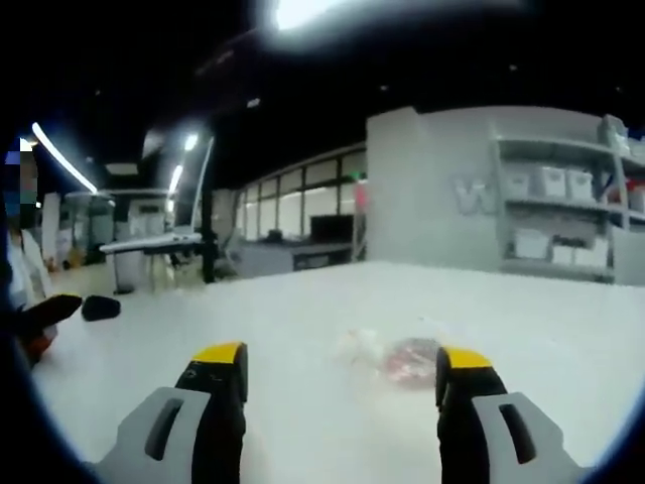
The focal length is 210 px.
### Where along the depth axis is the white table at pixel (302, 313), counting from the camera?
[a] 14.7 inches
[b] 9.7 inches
[a]

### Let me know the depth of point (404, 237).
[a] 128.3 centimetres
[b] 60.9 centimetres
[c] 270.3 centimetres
[c]

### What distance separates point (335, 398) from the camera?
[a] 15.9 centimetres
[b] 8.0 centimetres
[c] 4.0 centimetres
[a]

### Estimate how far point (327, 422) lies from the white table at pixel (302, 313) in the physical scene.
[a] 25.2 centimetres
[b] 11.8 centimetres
[a]

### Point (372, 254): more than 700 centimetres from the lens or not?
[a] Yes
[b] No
[b]

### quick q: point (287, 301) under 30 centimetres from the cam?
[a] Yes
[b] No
[b]

